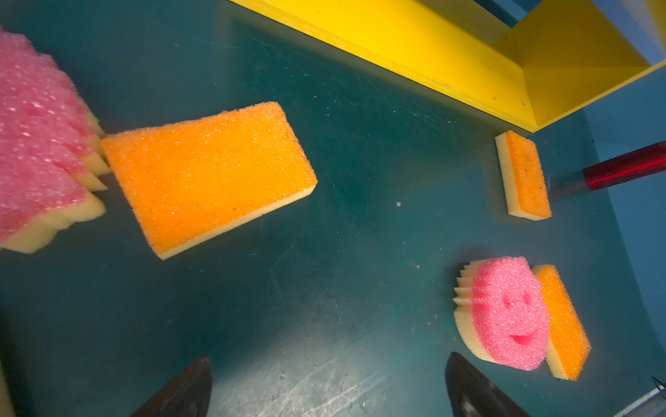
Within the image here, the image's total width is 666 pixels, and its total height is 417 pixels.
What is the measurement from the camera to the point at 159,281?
0.140 meters

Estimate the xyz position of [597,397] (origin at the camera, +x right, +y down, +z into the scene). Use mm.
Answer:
(386, 219, 329)

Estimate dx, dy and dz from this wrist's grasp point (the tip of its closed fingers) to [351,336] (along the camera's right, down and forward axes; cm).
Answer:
(2.0, 2.8, 9.4)

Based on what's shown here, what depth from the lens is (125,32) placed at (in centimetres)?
16.4

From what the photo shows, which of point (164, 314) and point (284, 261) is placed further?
point (284, 261)

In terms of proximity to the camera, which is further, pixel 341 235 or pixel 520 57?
pixel 520 57

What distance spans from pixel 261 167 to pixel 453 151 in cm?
25.2

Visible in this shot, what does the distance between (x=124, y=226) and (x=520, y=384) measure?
397 mm

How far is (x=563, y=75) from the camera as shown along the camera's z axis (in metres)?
0.368

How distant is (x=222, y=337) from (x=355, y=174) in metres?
0.164

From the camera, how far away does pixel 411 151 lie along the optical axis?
0.264 m

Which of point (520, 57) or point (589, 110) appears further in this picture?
point (589, 110)

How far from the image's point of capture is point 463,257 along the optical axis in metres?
0.265

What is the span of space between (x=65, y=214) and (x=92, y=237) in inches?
0.70

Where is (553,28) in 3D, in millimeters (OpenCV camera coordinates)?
(365, -306, 378)

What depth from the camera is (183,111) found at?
0.171 metres

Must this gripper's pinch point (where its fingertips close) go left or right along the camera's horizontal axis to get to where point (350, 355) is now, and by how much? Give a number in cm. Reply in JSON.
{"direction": "right", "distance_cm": 1.9}

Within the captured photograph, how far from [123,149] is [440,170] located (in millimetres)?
292

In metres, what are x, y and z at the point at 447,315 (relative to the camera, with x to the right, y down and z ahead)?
(0.121, 0.080, 0.236)

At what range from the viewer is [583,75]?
13.69 inches

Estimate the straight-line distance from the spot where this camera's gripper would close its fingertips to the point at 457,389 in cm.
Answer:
4.8

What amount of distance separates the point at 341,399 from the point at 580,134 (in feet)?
2.344

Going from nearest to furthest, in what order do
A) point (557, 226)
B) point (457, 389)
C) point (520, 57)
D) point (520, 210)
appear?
point (457, 389)
point (520, 210)
point (557, 226)
point (520, 57)

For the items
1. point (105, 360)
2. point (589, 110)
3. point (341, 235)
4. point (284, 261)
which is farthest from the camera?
point (589, 110)

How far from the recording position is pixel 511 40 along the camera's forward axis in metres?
0.417

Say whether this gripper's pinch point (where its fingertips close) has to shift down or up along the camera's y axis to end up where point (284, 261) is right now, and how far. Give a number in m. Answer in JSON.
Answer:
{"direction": "up", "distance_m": 0.029}

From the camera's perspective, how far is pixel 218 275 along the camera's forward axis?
15.6 centimetres
